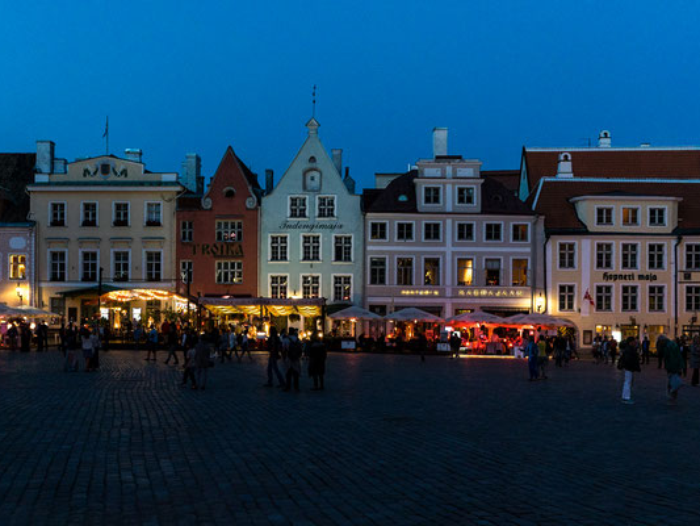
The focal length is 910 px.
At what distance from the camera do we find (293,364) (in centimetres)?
2204

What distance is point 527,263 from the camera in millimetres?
54627

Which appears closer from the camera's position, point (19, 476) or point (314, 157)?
point (19, 476)

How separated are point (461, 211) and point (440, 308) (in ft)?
19.3

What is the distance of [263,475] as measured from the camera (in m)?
10.3

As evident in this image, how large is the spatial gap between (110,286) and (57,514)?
4503cm

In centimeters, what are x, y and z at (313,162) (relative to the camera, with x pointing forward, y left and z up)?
(5490, 221, 603)

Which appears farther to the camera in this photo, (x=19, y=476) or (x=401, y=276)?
(x=401, y=276)

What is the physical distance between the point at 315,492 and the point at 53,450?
429 centimetres

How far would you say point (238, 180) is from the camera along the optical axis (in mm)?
54638

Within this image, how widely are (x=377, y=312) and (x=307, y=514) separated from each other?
153 ft

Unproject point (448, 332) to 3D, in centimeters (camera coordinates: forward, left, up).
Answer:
(5298, -565, -397)

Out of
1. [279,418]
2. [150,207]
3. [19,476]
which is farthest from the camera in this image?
[150,207]

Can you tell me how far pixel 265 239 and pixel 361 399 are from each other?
116ft

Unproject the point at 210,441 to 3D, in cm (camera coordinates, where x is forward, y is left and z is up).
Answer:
(1292, 198, -253)

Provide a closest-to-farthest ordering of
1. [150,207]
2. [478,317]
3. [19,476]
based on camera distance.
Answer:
[19,476] < [478,317] < [150,207]

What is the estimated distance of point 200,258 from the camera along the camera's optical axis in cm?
5459

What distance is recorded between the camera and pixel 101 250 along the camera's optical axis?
54874 mm

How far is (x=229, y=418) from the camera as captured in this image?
51.9 ft

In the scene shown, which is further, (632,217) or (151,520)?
(632,217)

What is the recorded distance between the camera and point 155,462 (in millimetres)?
11043

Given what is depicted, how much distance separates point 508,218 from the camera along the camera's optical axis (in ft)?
179

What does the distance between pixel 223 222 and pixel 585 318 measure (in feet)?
72.4
